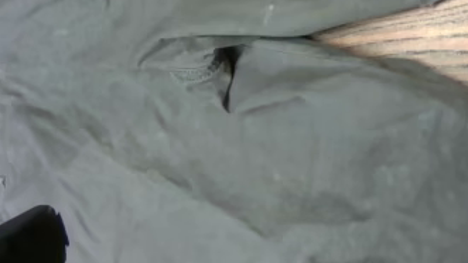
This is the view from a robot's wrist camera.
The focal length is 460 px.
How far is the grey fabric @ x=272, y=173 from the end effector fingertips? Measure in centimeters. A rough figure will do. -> 23
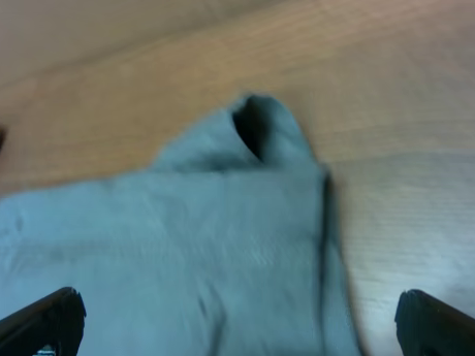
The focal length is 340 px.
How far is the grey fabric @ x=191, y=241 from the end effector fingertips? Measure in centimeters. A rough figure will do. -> 13
